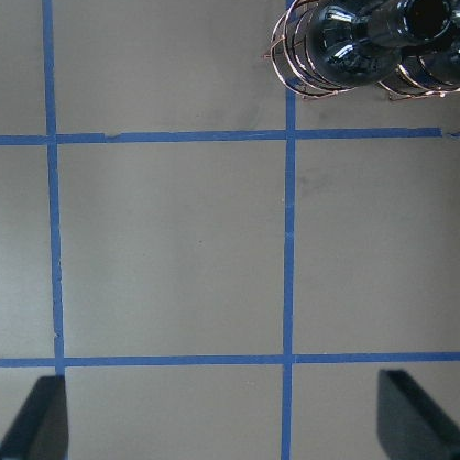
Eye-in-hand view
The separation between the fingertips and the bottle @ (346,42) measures 25.8 cm.
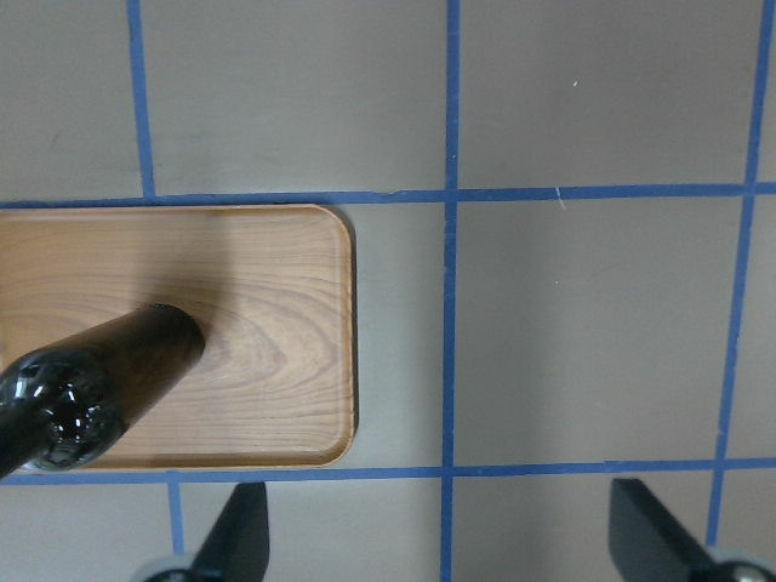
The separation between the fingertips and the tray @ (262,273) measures 33.4 cm.
